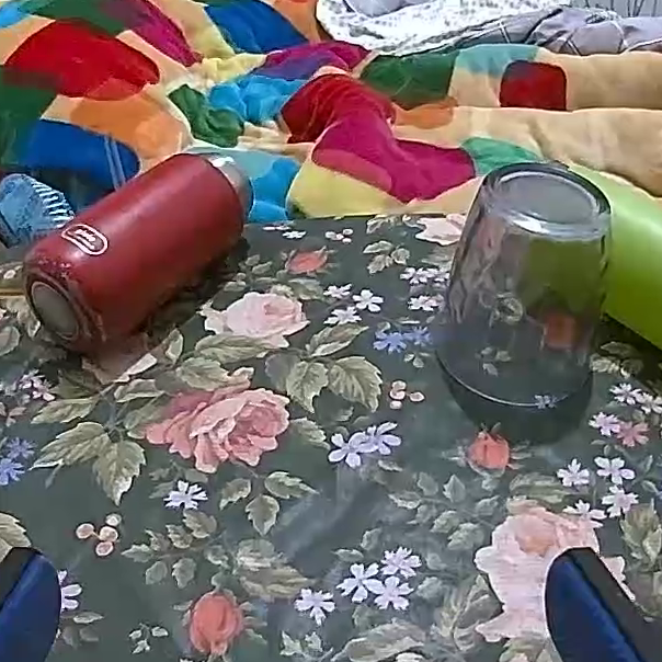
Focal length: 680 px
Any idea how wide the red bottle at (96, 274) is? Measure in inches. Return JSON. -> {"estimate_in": 2.3}
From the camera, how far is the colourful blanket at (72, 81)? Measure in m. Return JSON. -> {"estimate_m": 0.627}
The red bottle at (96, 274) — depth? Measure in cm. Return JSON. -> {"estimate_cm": 27.7}
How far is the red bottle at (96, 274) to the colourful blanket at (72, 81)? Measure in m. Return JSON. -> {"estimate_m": 0.463}
